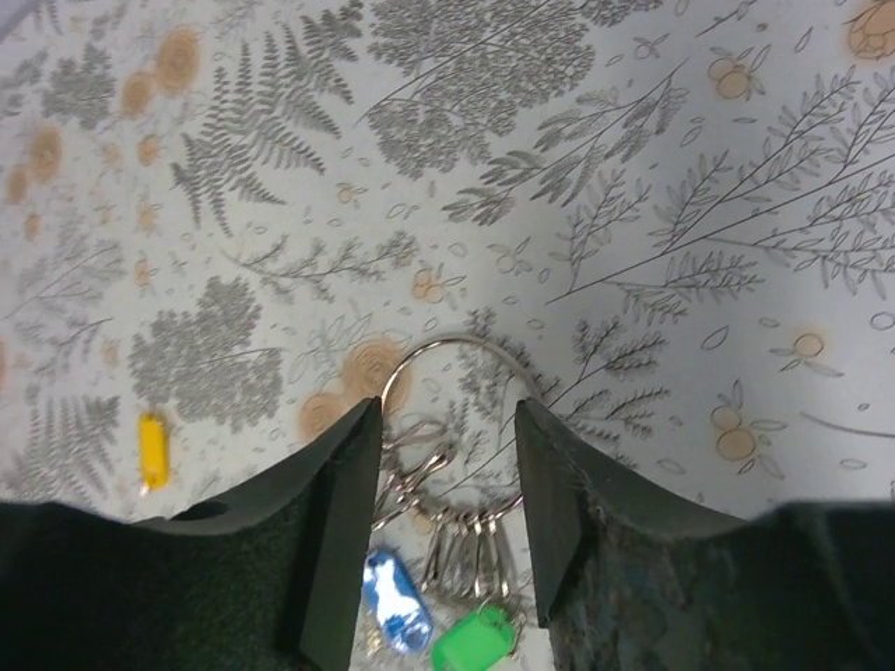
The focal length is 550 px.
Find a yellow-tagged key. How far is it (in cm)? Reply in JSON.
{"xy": [154, 441], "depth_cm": 33.2}
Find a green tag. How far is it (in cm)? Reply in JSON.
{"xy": [480, 639], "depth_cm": 23.8}
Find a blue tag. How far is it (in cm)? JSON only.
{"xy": [389, 593], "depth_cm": 25.7}
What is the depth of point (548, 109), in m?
0.23
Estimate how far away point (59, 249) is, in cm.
38.6
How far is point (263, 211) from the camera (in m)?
0.30
